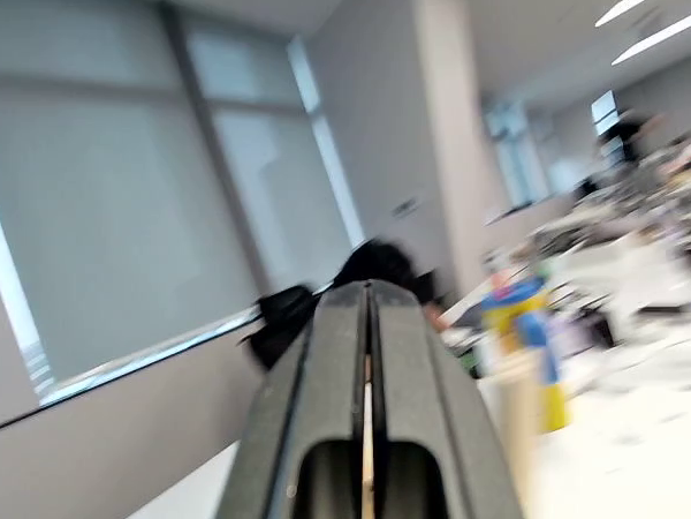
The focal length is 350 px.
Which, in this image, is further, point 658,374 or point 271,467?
point 658,374

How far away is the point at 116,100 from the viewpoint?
6.063 feet

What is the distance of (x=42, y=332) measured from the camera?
140.3 cm

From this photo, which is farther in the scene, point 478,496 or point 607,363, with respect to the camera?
point 607,363

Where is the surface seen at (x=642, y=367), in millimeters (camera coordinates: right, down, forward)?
(471, 171, 529)

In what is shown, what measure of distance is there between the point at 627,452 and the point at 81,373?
1793mm

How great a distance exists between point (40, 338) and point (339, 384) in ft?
5.975

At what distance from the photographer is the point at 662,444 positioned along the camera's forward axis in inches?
14.63

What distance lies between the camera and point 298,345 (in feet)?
0.231

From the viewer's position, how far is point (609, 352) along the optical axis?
619mm

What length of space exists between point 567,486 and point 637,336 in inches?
16.09

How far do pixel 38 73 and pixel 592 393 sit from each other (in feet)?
7.633

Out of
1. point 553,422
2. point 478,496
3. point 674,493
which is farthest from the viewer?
point 553,422

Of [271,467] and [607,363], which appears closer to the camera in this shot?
[271,467]

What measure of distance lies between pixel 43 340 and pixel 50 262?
32.3cm

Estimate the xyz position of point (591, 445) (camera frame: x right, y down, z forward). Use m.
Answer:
(0.308, 0.233, 0.415)

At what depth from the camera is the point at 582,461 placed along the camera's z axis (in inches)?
15.57

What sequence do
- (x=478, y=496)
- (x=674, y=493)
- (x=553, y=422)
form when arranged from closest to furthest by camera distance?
(x=478, y=496) → (x=674, y=493) → (x=553, y=422)

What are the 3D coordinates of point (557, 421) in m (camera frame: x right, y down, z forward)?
(0.300, 0.229, 0.472)

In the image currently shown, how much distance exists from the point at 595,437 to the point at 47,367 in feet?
5.787

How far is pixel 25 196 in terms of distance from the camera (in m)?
1.493

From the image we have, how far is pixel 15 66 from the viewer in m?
1.580

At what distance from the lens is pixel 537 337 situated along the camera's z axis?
434 mm
